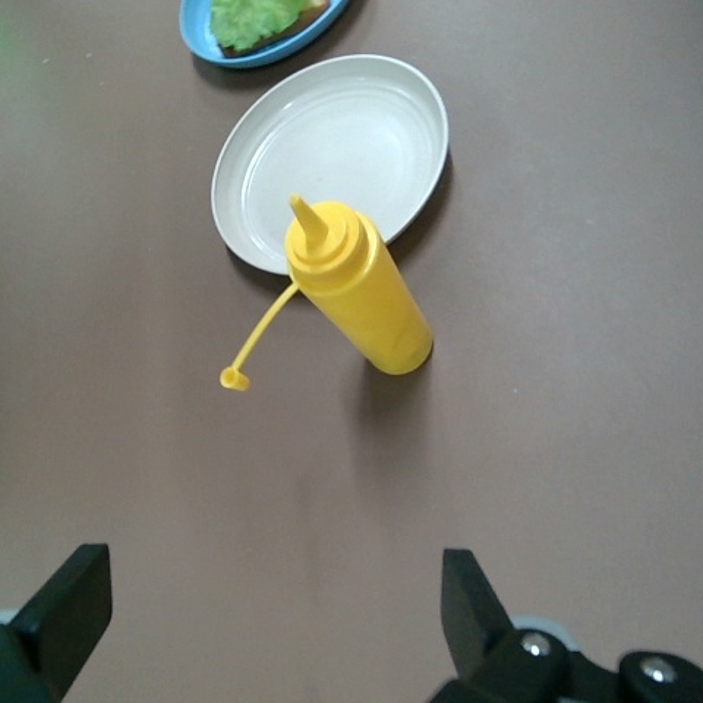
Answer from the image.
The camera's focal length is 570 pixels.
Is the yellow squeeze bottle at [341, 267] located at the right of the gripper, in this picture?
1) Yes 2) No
1
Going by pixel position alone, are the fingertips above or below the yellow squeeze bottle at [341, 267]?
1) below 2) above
1
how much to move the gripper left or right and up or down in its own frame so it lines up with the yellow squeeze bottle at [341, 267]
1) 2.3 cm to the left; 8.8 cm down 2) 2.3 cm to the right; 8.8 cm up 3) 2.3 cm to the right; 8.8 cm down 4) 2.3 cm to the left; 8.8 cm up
2
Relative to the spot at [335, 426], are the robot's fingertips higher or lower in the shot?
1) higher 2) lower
2
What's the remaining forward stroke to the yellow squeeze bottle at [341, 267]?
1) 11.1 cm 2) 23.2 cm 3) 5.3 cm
1
